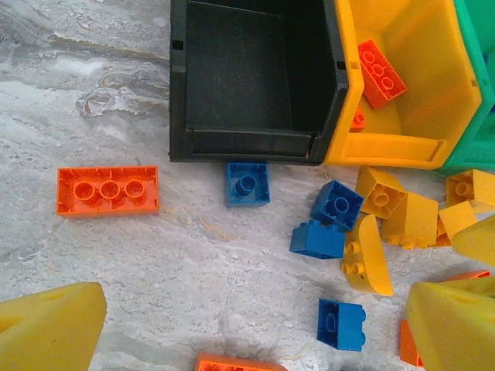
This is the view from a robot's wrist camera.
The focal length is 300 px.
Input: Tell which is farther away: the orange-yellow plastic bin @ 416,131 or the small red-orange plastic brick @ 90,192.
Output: The orange-yellow plastic bin.
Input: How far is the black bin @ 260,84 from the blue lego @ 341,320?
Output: 8.2 inches.
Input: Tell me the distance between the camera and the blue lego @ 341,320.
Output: 8.5 inches.
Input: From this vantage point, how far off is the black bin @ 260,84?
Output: 11.1 inches.
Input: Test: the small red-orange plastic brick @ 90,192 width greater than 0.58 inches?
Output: Yes.
